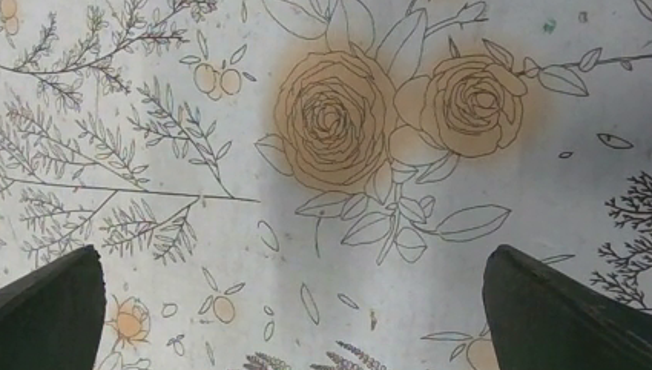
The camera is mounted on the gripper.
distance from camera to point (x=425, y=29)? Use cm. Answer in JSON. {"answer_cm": 17.3}
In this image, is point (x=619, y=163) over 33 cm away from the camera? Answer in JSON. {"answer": false}
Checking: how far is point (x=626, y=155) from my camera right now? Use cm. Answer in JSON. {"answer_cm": 15.4}
